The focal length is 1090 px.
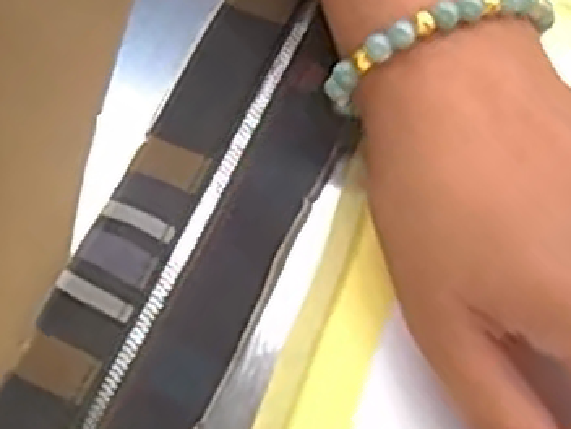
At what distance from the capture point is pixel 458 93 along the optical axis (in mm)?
285

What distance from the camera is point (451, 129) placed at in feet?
0.919

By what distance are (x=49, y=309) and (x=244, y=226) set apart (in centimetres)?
5.9

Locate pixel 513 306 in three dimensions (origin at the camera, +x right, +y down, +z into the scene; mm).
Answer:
(54, 22, 264)

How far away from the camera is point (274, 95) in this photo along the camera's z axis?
33.3 cm

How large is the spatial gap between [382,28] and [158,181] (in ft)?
0.262

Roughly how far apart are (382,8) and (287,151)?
0.054m

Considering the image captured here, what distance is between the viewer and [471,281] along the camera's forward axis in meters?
0.269

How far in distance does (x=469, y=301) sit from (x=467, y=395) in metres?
0.023

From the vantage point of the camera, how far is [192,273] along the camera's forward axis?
306mm

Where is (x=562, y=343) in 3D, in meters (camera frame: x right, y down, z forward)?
(0.064, 0.030, 0.260)

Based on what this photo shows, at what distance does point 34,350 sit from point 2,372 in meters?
0.010

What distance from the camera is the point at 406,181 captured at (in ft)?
0.930

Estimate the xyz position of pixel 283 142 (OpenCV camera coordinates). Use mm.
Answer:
(-1, -22, 325)

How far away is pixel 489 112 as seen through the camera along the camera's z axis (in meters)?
0.282

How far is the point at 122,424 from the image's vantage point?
0.945 feet

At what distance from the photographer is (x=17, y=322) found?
0.299 metres

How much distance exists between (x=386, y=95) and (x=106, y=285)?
0.306ft
